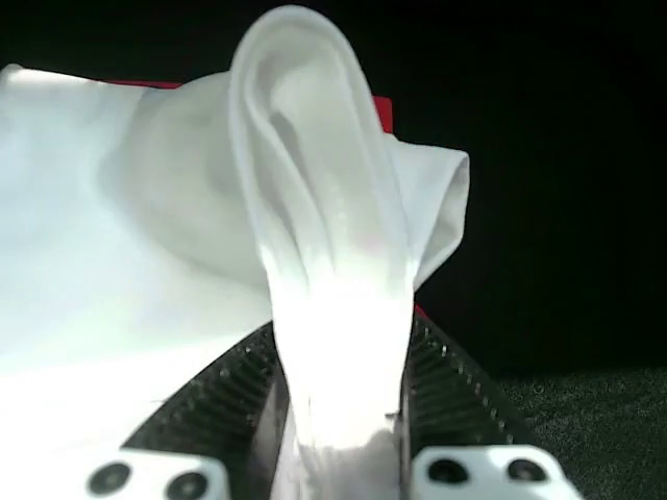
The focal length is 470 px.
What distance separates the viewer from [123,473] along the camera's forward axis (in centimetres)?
7.4

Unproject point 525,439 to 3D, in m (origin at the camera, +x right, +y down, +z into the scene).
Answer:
(0.035, 0.035, 0.085)

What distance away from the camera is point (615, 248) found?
246 mm

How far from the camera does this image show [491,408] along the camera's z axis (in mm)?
93

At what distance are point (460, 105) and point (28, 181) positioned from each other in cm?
18.5

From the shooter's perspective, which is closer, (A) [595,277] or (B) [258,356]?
(B) [258,356]

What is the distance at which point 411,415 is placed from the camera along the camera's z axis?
92 millimetres

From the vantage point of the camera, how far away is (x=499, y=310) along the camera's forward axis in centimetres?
22.9

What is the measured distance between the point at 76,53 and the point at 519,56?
0.202 meters

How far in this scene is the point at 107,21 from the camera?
191mm

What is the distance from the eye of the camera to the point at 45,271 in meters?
0.157

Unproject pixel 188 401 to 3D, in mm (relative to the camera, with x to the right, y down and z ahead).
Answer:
(-28, 31, 94)

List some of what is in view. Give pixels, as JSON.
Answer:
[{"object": "white shirt", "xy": [312, 207]}]

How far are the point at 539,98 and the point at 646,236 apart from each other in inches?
3.69

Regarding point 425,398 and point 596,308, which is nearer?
point 425,398

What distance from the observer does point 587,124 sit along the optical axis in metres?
0.246

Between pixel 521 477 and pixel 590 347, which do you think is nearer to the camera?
pixel 521 477

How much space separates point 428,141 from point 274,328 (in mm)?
140
